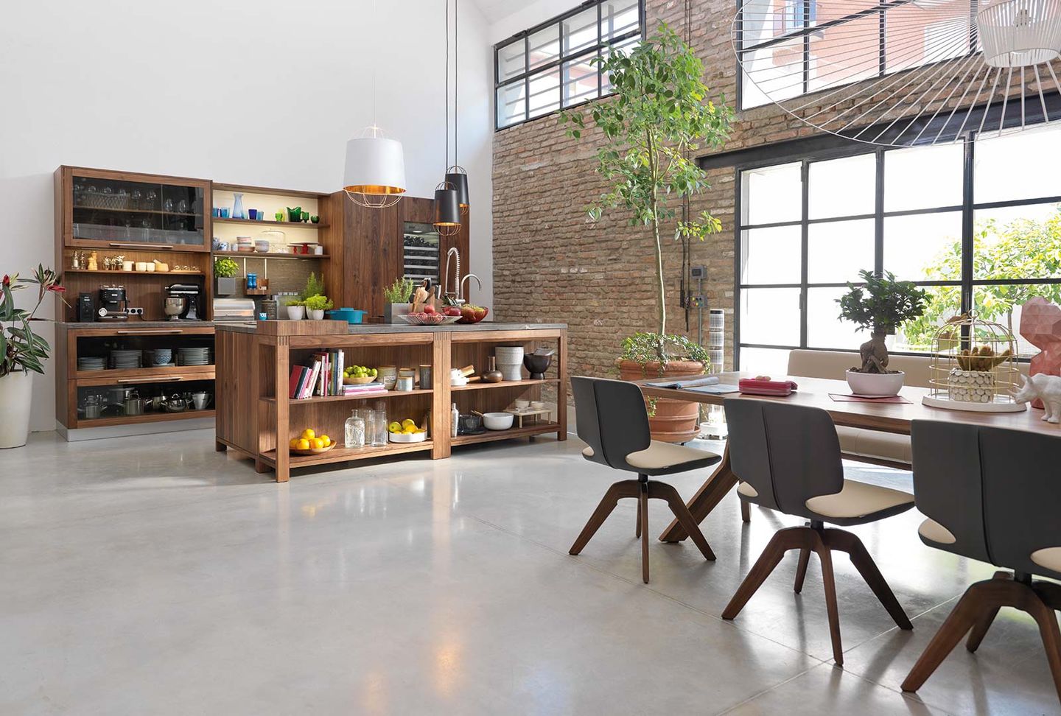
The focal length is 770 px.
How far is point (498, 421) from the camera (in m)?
5.98
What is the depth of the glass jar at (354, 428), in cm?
532.0
